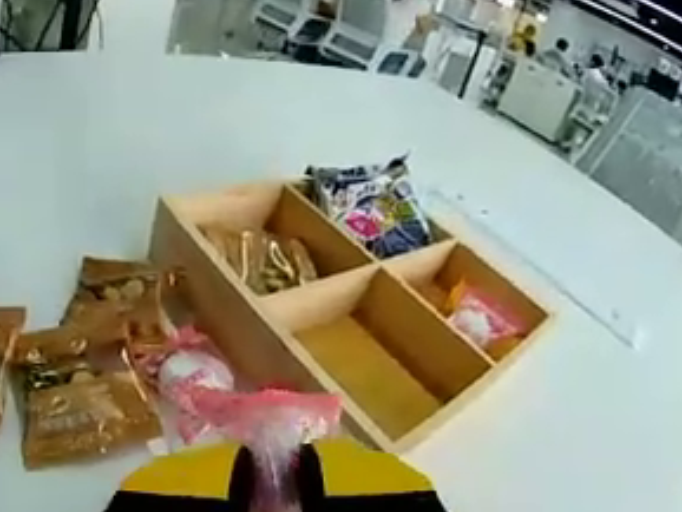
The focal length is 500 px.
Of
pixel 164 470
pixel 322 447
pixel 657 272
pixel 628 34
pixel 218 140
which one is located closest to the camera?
pixel 164 470

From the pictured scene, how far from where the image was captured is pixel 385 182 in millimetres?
359

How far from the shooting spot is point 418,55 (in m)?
3.19

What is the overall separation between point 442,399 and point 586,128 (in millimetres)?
5576

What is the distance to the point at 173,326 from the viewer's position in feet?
0.87

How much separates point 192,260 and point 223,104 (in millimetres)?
381

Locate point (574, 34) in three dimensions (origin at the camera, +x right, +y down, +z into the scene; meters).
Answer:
(2.803, -2.479, 4.920)

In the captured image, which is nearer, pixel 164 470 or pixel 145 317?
pixel 164 470

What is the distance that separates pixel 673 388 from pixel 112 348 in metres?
0.49

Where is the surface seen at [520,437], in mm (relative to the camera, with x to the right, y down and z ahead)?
(117, 117, 292)

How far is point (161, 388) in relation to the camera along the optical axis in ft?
0.71

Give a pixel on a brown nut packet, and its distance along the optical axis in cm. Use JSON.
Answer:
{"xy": [274, 263], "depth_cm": 31.7}

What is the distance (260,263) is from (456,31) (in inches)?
144.90

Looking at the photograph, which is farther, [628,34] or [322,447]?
[628,34]

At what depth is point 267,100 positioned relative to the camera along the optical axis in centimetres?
66.3

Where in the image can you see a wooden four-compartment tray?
(364,404)

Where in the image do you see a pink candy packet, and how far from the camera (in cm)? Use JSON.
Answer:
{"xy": [265, 430], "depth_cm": 12.5}

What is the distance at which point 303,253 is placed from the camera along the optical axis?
0.34 meters

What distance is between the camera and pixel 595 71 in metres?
4.79

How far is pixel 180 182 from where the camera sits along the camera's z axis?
40.1 cm
